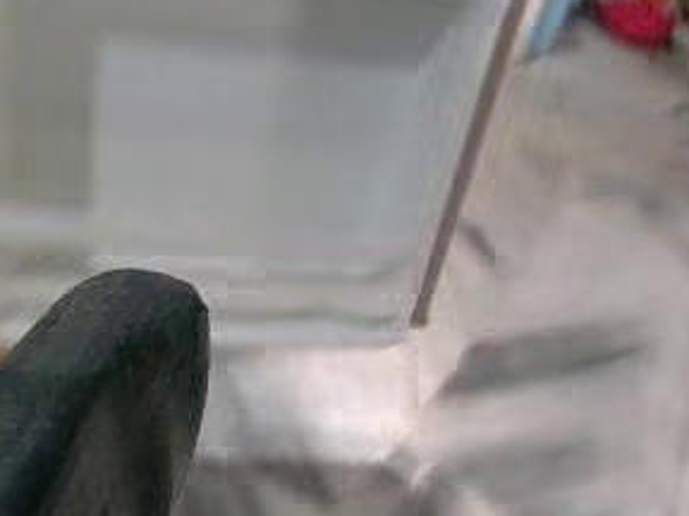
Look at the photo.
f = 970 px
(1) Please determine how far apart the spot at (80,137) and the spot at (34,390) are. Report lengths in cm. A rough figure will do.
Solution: Close to 64 centimetres.
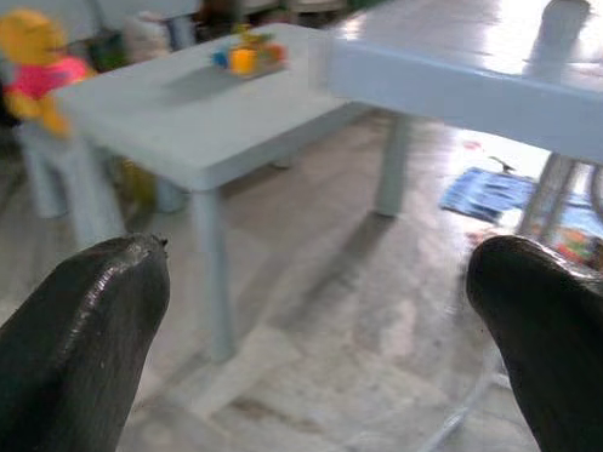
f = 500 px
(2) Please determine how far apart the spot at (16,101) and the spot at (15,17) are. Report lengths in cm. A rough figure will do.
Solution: Close to 18 centimetres.
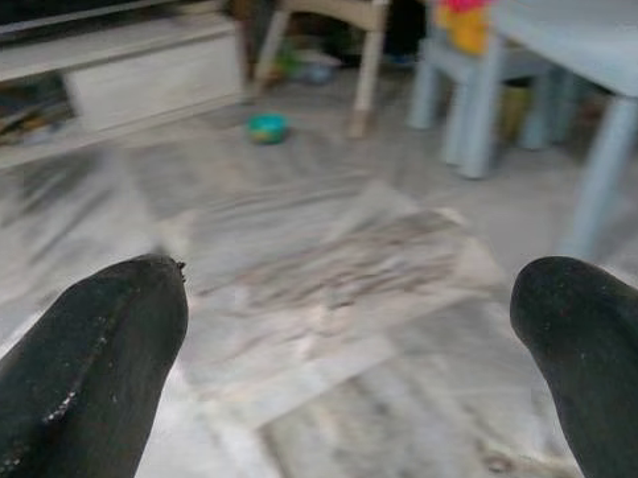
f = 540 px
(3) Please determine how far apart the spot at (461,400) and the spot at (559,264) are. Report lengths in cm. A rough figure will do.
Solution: Close to 90 centimetres.
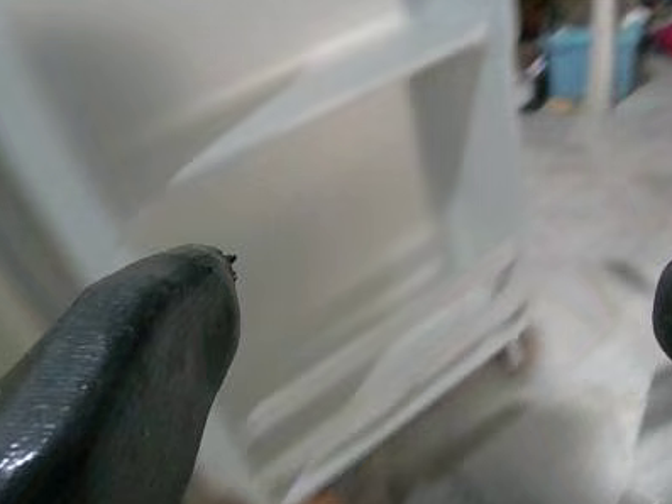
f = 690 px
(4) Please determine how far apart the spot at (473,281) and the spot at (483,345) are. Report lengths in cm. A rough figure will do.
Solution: Close to 7 centimetres.
